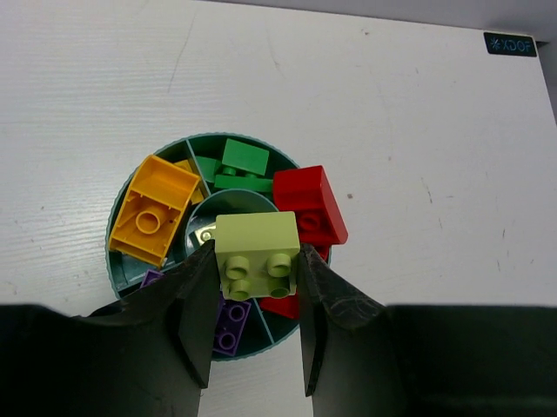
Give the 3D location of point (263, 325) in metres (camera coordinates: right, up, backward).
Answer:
(-0.006, -0.075, -0.224)

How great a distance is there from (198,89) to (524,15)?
471 mm

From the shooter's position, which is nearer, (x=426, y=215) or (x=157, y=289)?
(x=157, y=289)

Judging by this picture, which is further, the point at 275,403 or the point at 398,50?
the point at 398,50

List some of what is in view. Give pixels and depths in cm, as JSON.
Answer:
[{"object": "lime brick", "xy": [258, 236], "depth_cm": 13.5}, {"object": "bowl", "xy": [130, 268], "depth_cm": 21.9}]

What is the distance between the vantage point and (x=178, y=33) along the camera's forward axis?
33.1 centimetres

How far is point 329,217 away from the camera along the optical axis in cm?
20.7

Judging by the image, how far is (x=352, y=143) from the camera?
1.252 ft

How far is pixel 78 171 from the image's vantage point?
0.284m

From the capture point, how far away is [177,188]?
19.8 cm

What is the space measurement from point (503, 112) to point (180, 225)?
49.5 centimetres

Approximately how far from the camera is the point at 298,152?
1.172ft

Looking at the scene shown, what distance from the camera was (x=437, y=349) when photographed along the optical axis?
0.031m

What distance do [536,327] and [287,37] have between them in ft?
1.298

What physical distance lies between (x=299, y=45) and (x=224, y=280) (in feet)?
1.054

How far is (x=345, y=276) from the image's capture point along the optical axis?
35.5 centimetres

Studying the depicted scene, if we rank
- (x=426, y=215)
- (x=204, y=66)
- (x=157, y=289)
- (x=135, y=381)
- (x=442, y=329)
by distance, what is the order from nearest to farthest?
(x=442, y=329) < (x=135, y=381) < (x=157, y=289) < (x=204, y=66) < (x=426, y=215)

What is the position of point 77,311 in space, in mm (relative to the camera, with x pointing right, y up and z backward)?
(-155, -80, -270)
